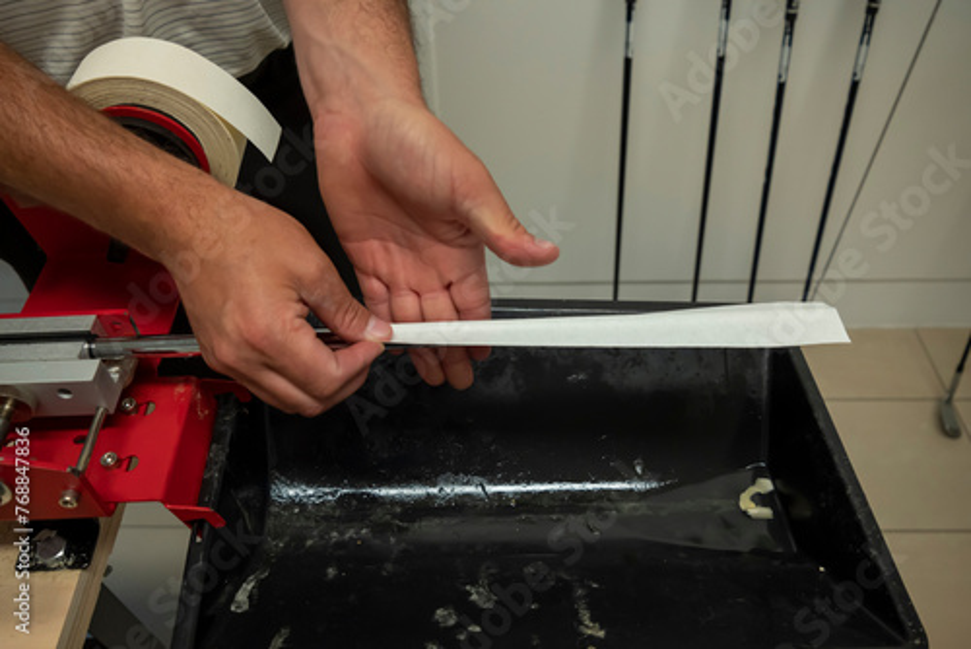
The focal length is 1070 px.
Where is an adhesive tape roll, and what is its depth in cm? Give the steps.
Position in the image: (179, 98)
Edges: (88, 55), (276, 142)
Size in the image = √((276 - 88)² + (142 - 55)²) = 207 px
Physical size ≈ 13.1 cm
Depth = focal length · physical size / size in the image = 1070 · 13.1 / 207 = 67.7 cm
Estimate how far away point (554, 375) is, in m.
0.741
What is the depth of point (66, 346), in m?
0.623
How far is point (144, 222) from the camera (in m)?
0.629
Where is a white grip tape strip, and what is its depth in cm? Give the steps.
Position in the image: (647, 331)
Edges: (391, 339), (841, 323)
Size in the image = √((841 - 391)² + (339 - 323)²) = 450 px
Physical size ≈ 27.9 cm
Depth = focal length · physical size / size in the image = 1070 · 27.9 / 450 = 66.3 cm
